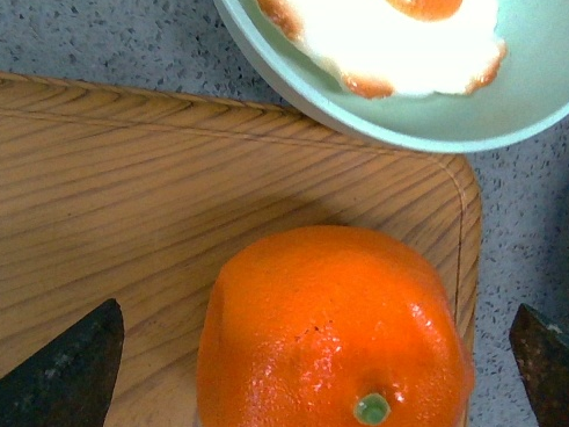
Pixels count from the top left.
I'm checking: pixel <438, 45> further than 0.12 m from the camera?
yes

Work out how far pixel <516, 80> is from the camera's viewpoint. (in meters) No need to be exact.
I'd estimate 0.15 m.

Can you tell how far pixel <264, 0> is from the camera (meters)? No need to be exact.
Roughly 0.13 m from the viewpoint.

